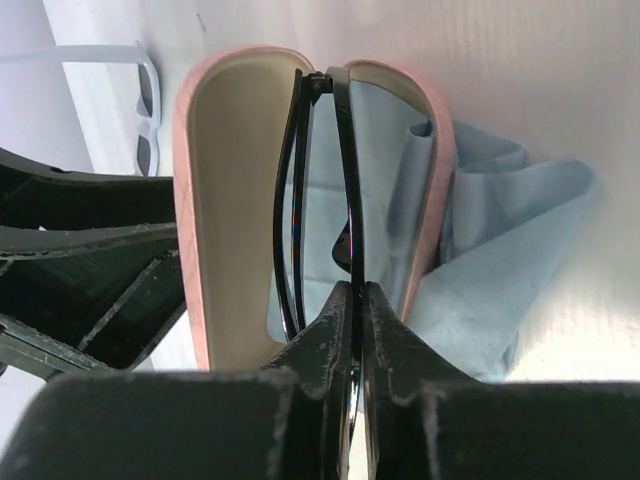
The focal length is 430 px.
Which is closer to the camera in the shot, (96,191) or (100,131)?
(96,191)

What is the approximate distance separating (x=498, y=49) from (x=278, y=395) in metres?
0.130

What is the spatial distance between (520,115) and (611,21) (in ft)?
0.107

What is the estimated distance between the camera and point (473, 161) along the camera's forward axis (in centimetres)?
13.5

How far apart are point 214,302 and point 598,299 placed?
13.2 centimetres

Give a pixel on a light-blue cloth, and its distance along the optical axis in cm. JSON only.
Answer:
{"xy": [507, 271], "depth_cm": 12.5}

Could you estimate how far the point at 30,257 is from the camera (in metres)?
0.156

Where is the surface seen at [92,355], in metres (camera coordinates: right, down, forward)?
(-0.089, 0.046, 0.179)

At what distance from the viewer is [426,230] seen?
0.453 ft

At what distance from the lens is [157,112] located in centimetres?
37.6

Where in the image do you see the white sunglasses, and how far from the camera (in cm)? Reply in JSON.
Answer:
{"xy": [140, 100], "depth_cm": 40.0}

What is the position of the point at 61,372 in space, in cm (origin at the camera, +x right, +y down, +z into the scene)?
(-10.2, 5.3, 18.1)

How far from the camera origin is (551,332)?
0.135m

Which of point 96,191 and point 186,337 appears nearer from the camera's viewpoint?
point 96,191

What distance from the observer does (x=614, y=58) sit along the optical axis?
0.333 ft

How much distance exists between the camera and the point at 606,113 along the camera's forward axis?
0.106 meters

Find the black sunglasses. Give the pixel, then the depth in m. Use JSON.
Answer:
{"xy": [349, 160], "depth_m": 0.119}

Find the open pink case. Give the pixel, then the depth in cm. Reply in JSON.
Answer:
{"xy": [227, 200], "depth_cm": 16.1}

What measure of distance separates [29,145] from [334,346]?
762 mm

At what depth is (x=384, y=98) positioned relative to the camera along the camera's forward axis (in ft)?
0.505

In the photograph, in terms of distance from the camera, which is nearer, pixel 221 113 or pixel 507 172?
pixel 507 172
